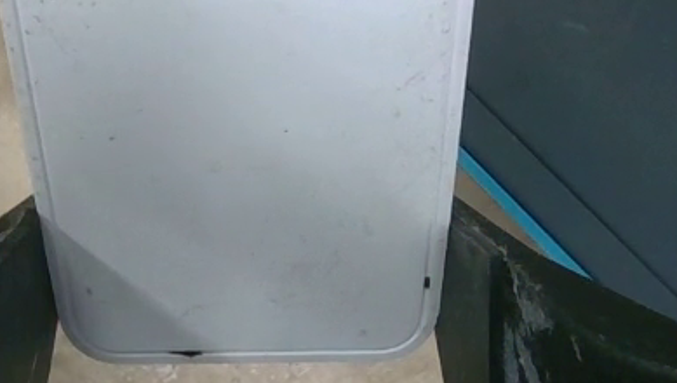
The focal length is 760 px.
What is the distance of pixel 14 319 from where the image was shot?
0.361ft

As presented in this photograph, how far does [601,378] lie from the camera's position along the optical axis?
0.256ft

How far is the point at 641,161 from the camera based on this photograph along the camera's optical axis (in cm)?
26.3

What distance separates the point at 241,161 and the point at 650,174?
0.612 ft

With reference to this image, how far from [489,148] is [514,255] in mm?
160

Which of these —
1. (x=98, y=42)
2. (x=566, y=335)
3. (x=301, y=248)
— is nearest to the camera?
(x=566, y=335)

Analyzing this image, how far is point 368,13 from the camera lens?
4.29 inches

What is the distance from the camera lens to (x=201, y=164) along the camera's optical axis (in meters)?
0.12

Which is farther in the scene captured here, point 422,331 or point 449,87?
point 422,331

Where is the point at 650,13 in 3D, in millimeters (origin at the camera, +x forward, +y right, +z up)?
(258, 102, 60)

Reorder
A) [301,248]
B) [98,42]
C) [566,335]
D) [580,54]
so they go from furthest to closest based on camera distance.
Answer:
1. [580,54]
2. [301,248]
3. [98,42]
4. [566,335]

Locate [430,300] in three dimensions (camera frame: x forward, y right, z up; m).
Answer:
(0.136, 0.015, -0.019)

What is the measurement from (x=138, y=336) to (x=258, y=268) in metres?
0.03

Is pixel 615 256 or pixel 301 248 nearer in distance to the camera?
pixel 301 248

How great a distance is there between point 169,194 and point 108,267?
18 millimetres

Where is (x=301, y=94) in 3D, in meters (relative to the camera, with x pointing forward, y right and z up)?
(0.115, -0.006, 0.015)

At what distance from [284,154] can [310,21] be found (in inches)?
0.87

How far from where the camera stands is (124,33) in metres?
0.11

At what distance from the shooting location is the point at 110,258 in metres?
0.13

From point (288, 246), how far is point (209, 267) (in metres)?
0.01

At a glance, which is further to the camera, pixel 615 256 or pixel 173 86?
pixel 615 256

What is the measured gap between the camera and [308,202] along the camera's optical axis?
124 mm

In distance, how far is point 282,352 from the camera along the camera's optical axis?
0.452 feet
